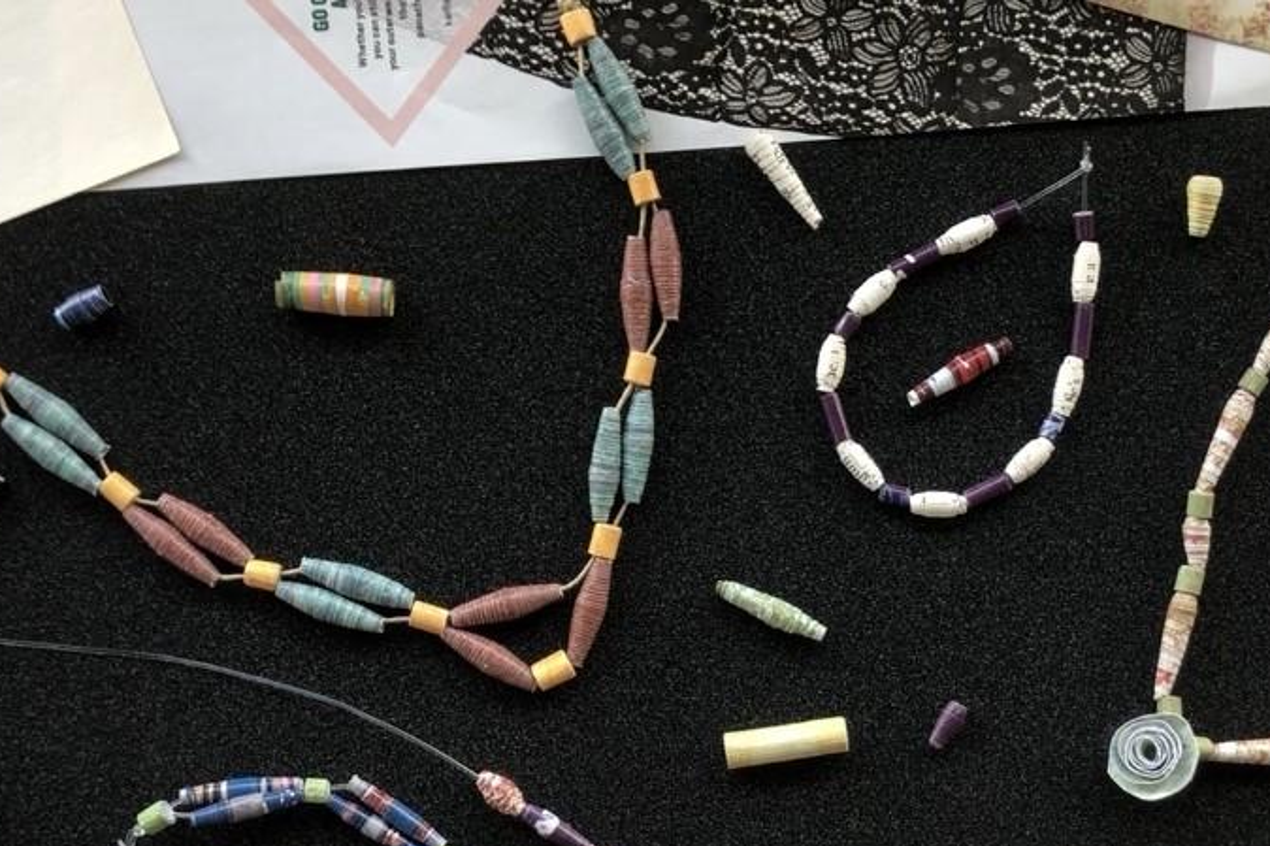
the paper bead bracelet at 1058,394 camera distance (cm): 40.9
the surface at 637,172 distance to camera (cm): 40.9
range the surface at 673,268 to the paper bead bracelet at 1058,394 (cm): 8.4
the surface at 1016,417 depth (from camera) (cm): 41.3
